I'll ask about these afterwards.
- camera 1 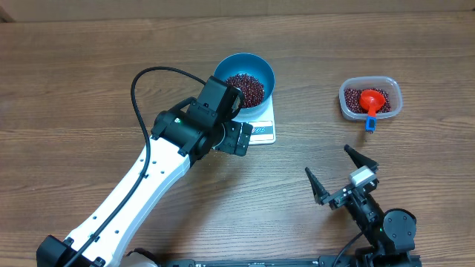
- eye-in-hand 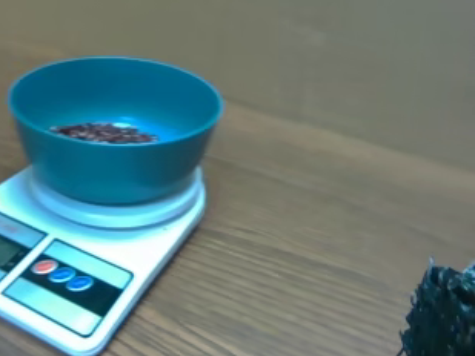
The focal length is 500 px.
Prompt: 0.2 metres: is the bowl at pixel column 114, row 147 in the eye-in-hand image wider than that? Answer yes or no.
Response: no

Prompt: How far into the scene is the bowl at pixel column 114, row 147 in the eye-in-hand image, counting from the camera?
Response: about 0.324 metres

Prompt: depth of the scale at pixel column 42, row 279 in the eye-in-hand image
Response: about 0.325 metres

